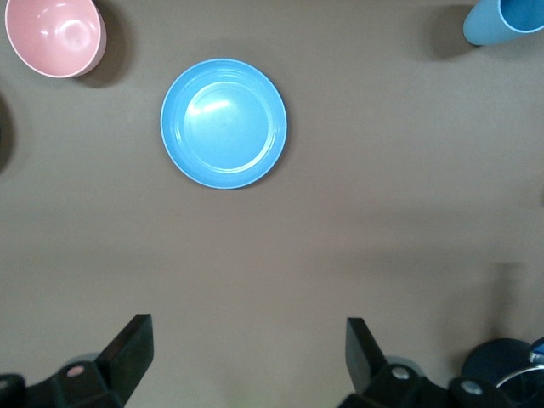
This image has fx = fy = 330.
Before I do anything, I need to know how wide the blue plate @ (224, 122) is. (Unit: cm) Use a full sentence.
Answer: The true width of the blue plate @ (224, 122) is 20.1 centimetres.
